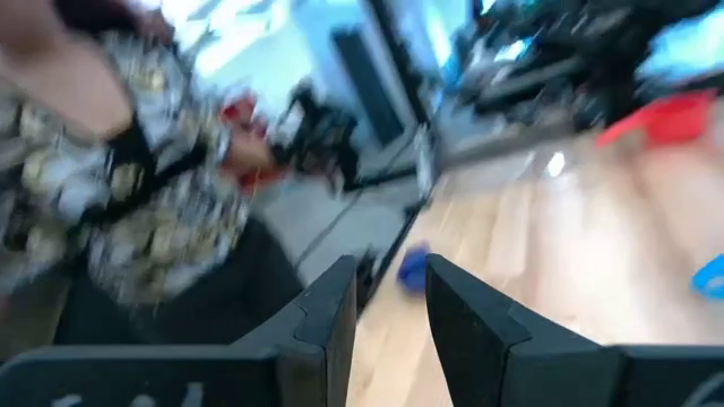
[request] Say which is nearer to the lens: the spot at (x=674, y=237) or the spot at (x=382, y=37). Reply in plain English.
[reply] The spot at (x=674, y=237) is nearer.
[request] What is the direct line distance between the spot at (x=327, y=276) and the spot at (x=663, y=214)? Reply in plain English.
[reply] approx 454 mm
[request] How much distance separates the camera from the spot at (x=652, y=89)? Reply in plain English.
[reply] 641 mm.
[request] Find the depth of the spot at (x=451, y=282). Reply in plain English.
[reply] Somewhere near 87 mm.
